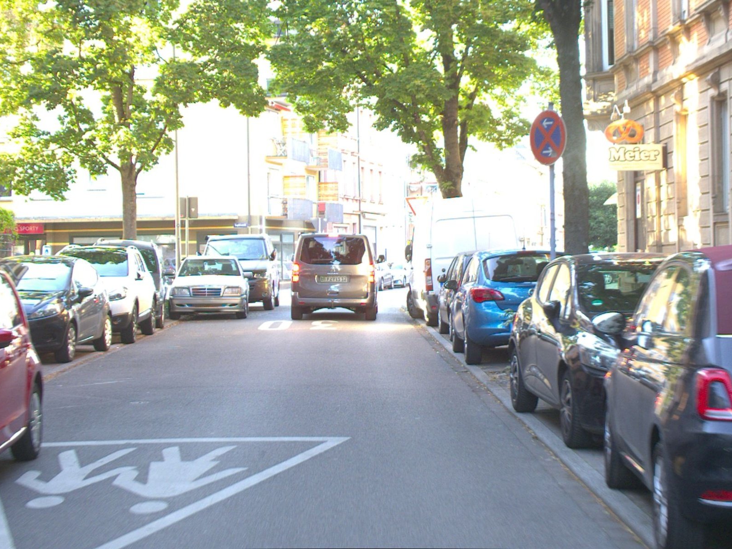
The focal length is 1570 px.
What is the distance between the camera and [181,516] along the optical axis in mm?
9059

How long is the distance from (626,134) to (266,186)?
137 ft

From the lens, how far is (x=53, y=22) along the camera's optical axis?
39.3 metres

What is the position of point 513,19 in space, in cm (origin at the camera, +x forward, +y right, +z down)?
(3238, 304, -523)

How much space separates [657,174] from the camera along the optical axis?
100ft

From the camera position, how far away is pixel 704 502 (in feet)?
22.6

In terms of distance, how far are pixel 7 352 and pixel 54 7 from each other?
30698 mm

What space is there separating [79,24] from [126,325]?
17.3m

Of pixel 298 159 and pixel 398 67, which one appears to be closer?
pixel 398 67

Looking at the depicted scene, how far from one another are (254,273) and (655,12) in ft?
35.3

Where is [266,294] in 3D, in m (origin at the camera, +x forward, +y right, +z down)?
(39.42, -2.52, 0.51)

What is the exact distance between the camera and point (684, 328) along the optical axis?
7617mm

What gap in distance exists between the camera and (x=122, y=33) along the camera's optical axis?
32458 millimetres

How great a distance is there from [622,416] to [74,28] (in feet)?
104

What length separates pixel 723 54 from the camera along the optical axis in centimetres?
2671

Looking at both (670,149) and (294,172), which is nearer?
(670,149)

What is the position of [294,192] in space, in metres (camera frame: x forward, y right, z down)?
(75.58, -3.43, -3.94)

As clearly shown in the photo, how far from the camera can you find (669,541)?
728cm

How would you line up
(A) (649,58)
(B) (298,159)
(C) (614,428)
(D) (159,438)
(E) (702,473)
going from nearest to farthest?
1. (E) (702,473)
2. (C) (614,428)
3. (D) (159,438)
4. (A) (649,58)
5. (B) (298,159)

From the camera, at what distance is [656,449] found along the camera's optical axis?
780 cm

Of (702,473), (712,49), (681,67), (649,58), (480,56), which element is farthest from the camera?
(480,56)

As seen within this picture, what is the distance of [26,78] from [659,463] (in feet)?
112

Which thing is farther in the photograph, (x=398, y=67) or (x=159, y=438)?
(x=398, y=67)
